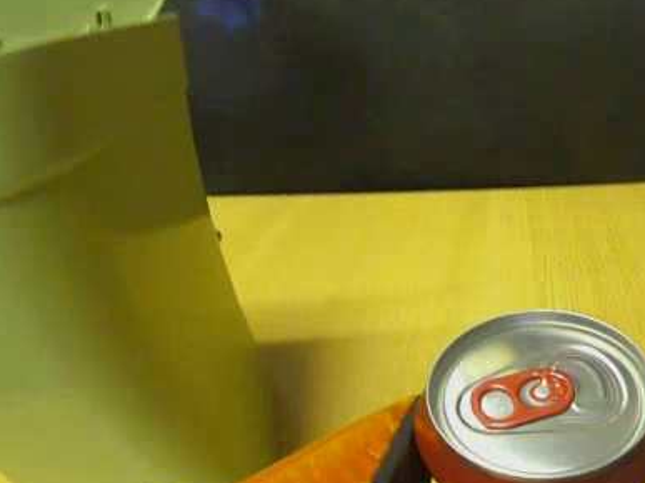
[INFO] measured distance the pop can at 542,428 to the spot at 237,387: 23.4 centimetres.
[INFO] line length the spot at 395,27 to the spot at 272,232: 31.2 centimetres.
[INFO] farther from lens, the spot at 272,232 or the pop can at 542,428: The spot at 272,232.
